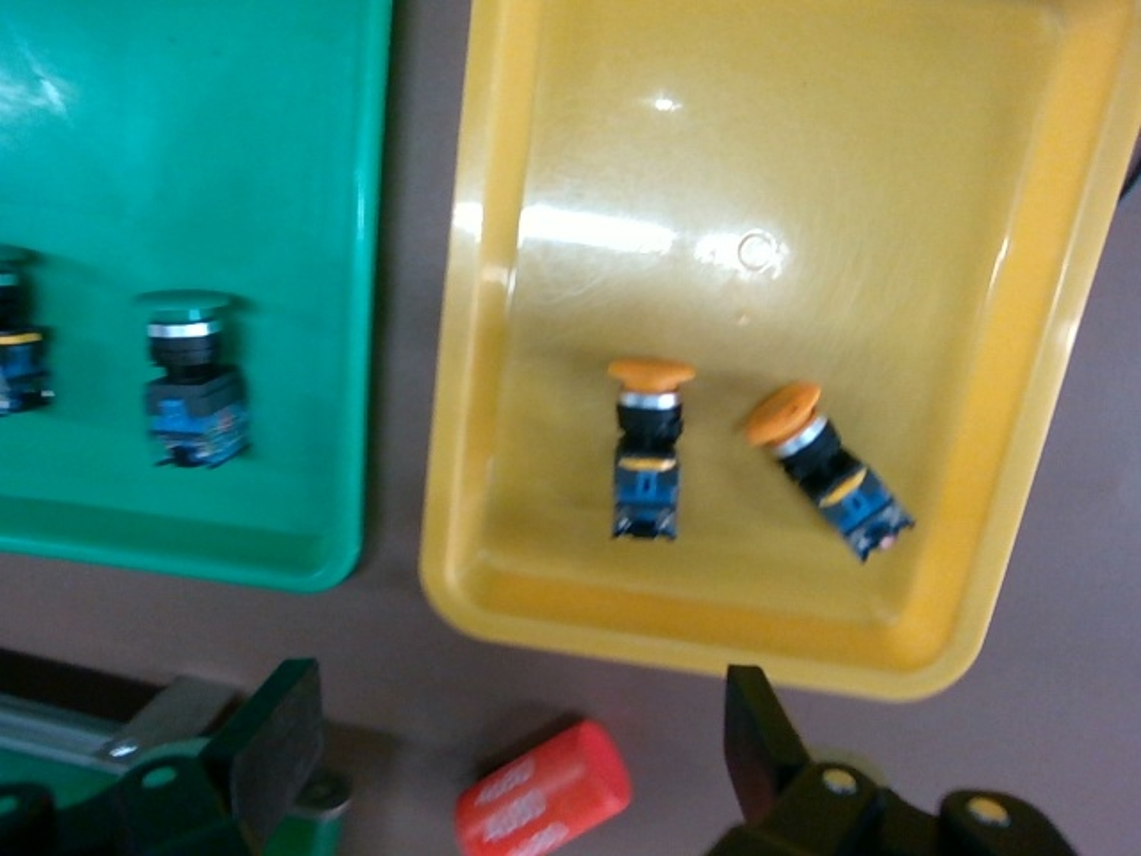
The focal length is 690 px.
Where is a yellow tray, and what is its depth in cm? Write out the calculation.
Position in the image: (853, 197)
Edges: (445, 295), (1068, 354)
Apparent span = √((1068 − 445)² + (354 − 295)²) = 626 px
Real span ≈ 26.6 cm
Distance = focal length × real span ÷ apparent span = 690 × 26.6 ÷ 626 = 29.3 cm
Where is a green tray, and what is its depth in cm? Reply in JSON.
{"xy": [191, 143], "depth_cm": 31.4}
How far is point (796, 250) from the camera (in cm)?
30.9
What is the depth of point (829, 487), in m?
0.298
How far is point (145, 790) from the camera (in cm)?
10.2
